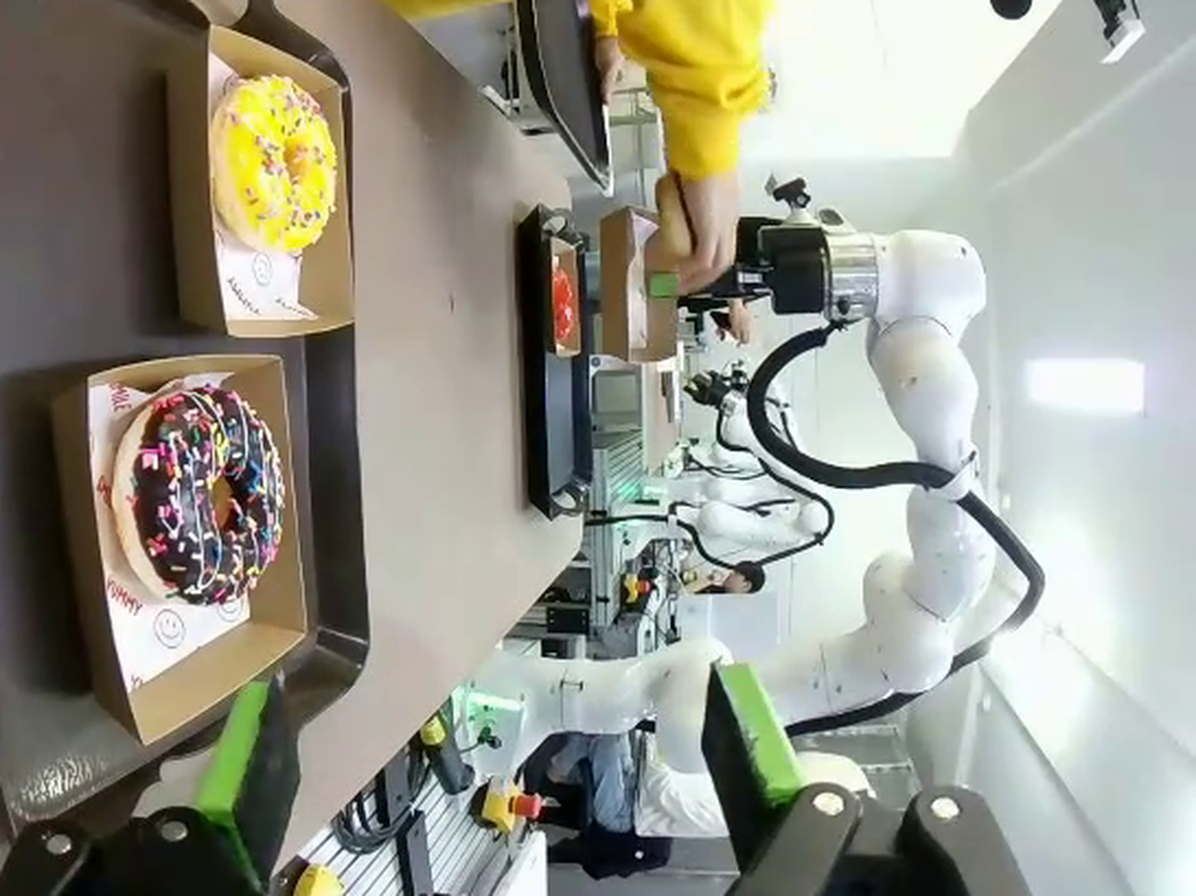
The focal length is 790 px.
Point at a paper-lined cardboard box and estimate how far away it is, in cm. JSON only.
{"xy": [638, 323], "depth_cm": 70.1}
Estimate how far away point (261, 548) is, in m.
0.337
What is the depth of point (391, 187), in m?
0.587
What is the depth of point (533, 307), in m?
0.945
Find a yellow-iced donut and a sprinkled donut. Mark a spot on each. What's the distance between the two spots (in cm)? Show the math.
Yellow-iced donut: at (272, 147), depth ≈ 35.2 cm
Sprinkled donut: at (196, 439), depth ≈ 30.2 cm
Difference across the image ≈ 14.0 cm
Depth difference = 35.2 − 30.2 = 5.0 cm
Straight-line distance = √(difference across the image² + depth difference²) = √(14.0² + 5.0²) = 14.9 cm
